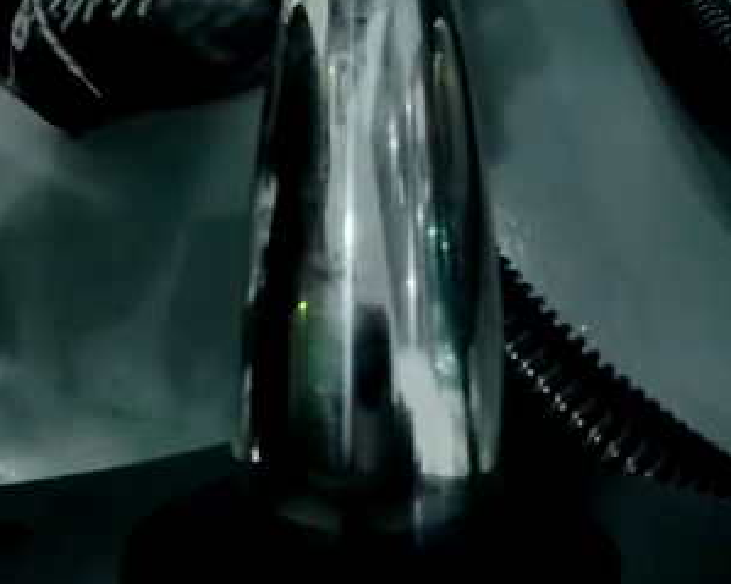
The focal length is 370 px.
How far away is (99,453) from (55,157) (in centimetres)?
21.6

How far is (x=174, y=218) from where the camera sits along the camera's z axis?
185 mm

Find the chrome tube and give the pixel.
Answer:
[363, 223]

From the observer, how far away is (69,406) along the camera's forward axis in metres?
0.175

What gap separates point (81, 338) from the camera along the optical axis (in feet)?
0.601

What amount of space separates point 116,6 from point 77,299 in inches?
6.64

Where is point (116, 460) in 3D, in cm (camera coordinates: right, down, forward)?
(-12.5, 8.8, 16.2)

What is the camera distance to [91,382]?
0.577 feet

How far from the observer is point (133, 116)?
21.2 centimetres

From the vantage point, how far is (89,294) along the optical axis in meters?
0.188

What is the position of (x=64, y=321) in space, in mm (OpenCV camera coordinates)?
(-179, 22, 188)

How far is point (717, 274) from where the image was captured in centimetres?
11.9

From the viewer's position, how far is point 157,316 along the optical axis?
0.175 m
